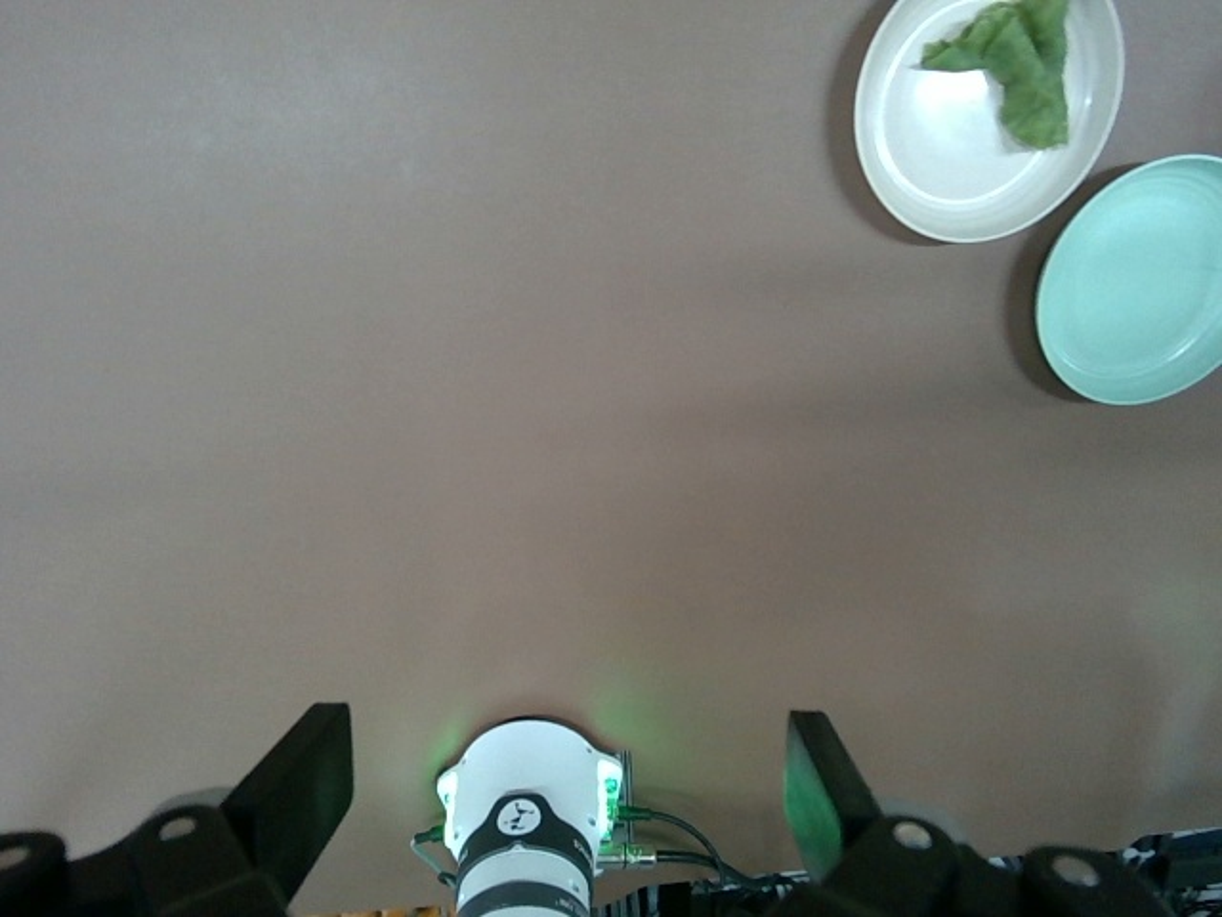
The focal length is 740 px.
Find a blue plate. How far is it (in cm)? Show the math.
Location: (1131, 285)
Edges: (1129, 172), (1129, 404)
Size in the image = 404 - 172 = 232 px
Real size ≈ 19.0 cm
Depth = focal length · real size / size in the image = 740 · 19.0 / 232 = 60.6 cm
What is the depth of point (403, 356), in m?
0.593
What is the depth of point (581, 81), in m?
0.530
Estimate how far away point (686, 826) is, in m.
0.755
